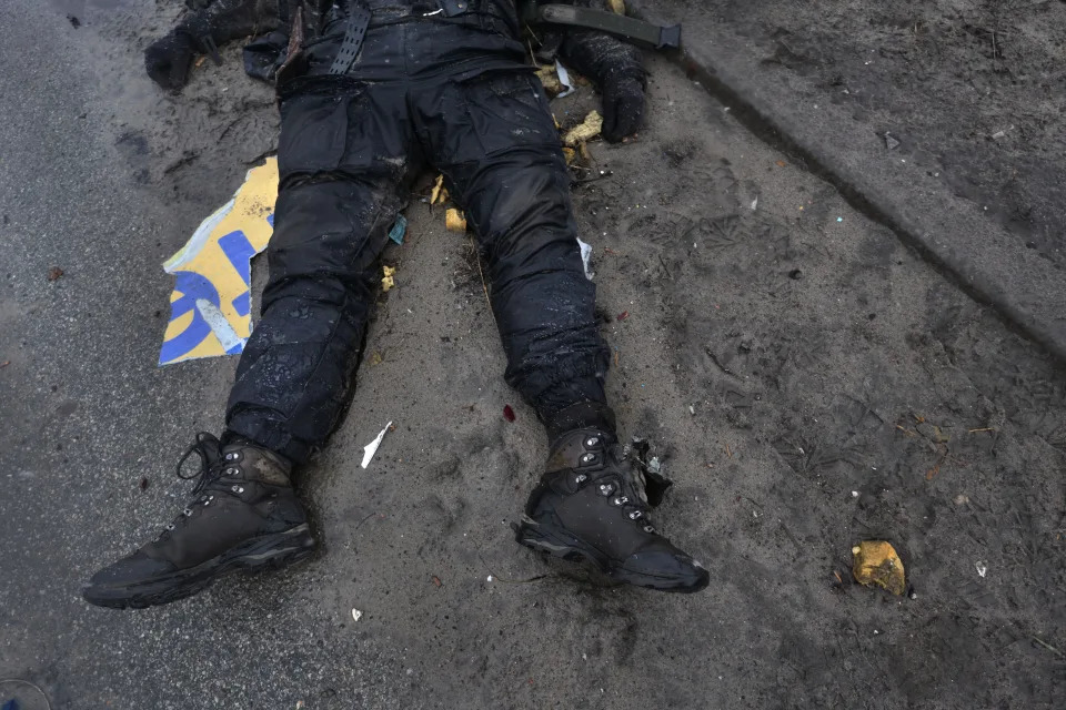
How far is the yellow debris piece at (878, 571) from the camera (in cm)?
191.5
